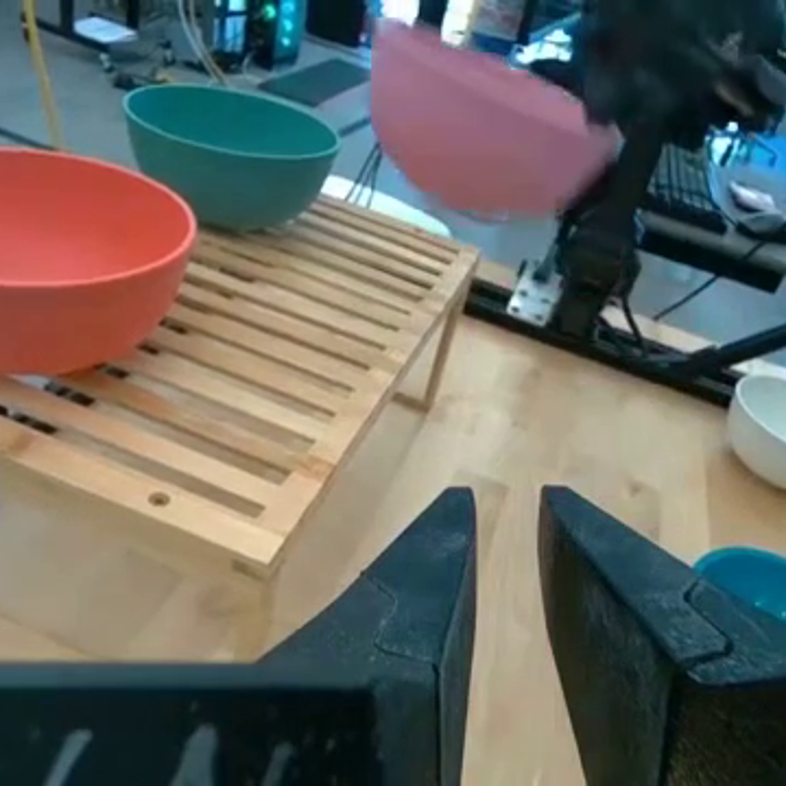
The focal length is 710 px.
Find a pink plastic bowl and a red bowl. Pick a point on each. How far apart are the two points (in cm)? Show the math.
Pink plastic bowl: at (492, 143), depth ≈ 38.4 cm
Red bowl: at (12, 247), depth ≈ 37.4 cm
Gap in the image plane ≈ 26.4 cm
Depth gap = 38.4 - 37.4 = 1.0 cm
Straight-line distance = √(gap in the image plane² + depth gap²) = √(26.4² + 1.0²) = 26.4 cm
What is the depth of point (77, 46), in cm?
422.3
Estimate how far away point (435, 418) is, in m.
0.69
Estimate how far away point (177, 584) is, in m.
0.46
